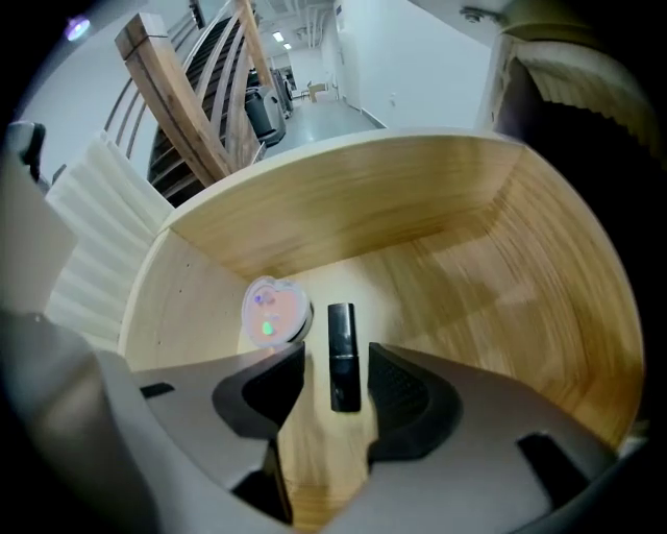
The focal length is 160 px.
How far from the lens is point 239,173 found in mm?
65

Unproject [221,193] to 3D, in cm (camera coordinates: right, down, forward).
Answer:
(-5.8, -3.7, 6.3)

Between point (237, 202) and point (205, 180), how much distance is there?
3.273 ft

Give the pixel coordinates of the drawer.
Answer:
(417, 209)

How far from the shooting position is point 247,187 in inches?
2.56

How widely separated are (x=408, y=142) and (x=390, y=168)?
0.017 metres

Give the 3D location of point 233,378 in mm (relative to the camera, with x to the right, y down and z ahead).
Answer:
(-41, 44, 48)

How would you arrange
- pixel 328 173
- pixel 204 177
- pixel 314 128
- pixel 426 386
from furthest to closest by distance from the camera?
pixel 314 128
pixel 204 177
pixel 328 173
pixel 426 386

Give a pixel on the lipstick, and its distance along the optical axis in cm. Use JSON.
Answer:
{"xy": [342, 356], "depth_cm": 9.7}

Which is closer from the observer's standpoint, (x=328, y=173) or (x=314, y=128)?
(x=328, y=173)

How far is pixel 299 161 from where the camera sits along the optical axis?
63mm

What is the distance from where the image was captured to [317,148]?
6.3 cm

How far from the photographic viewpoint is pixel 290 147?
1.512 meters

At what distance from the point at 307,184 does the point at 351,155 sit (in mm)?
25

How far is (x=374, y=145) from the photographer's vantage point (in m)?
0.063

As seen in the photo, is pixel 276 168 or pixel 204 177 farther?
pixel 204 177

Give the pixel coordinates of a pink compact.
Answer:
(275,310)

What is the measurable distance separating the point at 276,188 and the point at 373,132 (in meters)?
0.056

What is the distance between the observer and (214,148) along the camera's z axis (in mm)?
561

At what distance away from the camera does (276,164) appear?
0.206ft
